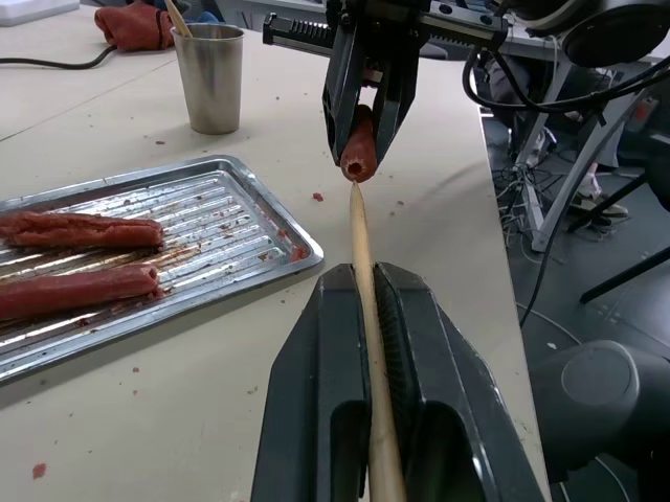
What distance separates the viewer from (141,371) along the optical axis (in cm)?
18.9

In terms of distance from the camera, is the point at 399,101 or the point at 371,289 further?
the point at 399,101

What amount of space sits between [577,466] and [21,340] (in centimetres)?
43.3

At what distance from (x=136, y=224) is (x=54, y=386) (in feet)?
0.346

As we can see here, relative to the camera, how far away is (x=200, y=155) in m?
0.369

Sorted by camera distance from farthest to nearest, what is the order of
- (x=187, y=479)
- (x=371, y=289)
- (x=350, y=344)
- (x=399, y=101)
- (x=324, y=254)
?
(x=324, y=254) > (x=399, y=101) > (x=187, y=479) > (x=371, y=289) > (x=350, y=344)

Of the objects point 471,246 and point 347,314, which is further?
point 471,246

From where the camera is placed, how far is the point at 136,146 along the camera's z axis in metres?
0.370

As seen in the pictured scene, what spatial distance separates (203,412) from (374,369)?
0.429 ft

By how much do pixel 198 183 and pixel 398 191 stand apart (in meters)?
0.159

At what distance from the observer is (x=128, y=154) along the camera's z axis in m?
0.357

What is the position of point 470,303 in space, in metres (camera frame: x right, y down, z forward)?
(0.082, 0.031, 0.249)

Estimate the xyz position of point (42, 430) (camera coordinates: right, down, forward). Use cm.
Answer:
(-11.8, 7.2, 16.5)

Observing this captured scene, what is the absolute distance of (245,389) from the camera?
0.188m

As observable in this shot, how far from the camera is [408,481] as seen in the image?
0.064 meters

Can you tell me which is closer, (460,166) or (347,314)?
(347,314)

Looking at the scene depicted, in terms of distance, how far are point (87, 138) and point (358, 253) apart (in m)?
0.364

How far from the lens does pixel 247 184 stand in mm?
315

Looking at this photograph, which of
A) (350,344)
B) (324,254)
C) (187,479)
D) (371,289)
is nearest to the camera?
(350,344)

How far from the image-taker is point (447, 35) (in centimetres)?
19.3

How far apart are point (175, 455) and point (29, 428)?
61 millimetres

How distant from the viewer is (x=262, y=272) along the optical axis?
9.68 inches

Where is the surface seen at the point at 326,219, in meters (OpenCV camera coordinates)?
(-0.006, -0.024, 0.301)
